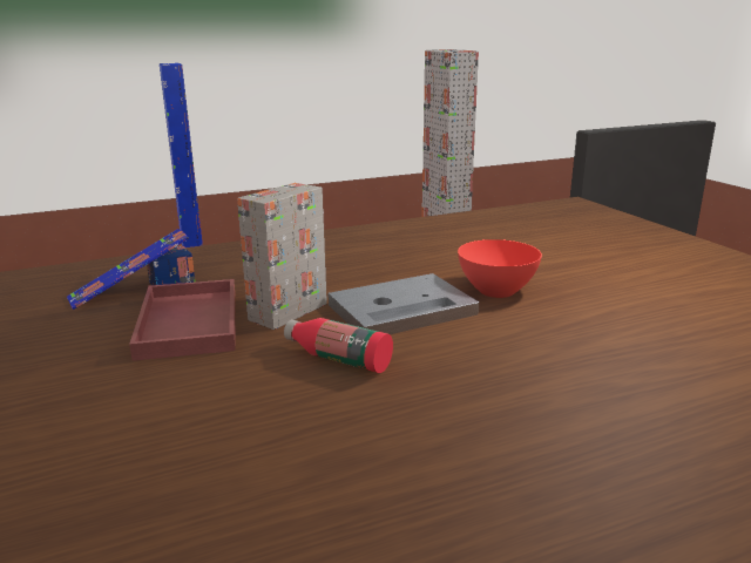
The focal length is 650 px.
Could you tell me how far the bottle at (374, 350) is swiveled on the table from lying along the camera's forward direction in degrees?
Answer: 60
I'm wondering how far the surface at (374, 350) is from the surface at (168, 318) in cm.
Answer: 39
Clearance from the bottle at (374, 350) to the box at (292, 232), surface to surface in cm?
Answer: 6
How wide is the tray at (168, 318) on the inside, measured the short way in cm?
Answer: 13
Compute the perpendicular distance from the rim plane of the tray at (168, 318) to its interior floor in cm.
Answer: 2
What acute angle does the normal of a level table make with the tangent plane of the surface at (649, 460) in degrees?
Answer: 90
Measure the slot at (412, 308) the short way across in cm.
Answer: 3
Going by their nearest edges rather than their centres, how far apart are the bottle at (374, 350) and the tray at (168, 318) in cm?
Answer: 7
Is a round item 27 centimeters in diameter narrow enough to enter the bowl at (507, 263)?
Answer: No
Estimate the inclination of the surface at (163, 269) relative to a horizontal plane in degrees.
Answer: 90
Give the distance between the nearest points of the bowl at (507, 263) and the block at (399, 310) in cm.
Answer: 3
